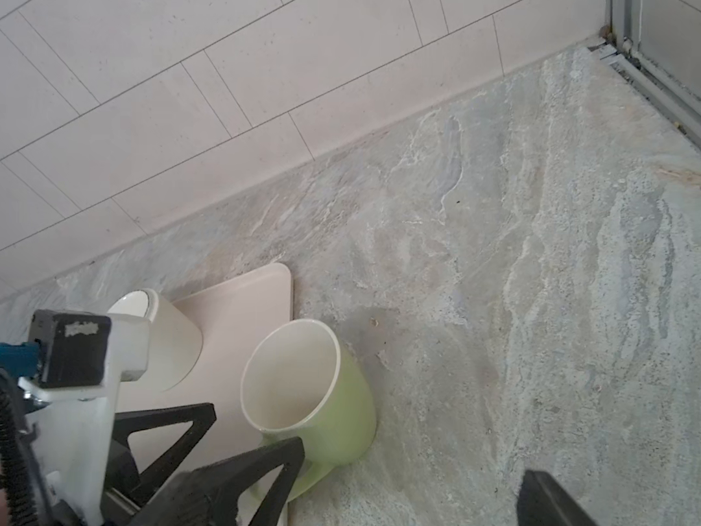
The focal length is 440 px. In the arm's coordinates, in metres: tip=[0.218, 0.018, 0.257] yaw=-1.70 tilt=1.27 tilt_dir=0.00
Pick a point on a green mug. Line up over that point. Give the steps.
Green mug: at (330, 407)
Where the gripper would land: below the image
Gap right in the image ~ -0.083 m
Gap up in the image ~ 0.103 m
Image right, in the arm's axes = (cos(yaw), sin(yaw)) = (cos(-1.70), sin(-1.70)) = (-0.129, -0.992)
Image up, in the arm's axes = (-sin(yaw), cos(yaw)) = (0.992, -0.129)
Move = gap right * image right + gap up * image up = -0.083 * (-0.129, -0.992) + 0.103 * (0.992, -0.129) = (0.113, 0.069) m
Target = tip + move = (0.218, 0.018) + (0.113, 0.069) = (0.331, 0.087) m
Length of the move = sqrt(0.113**2 + 0.069**2) = 0.132 m
Lined up already (within 0.02 m)? 0.132 >= 0.02, so no
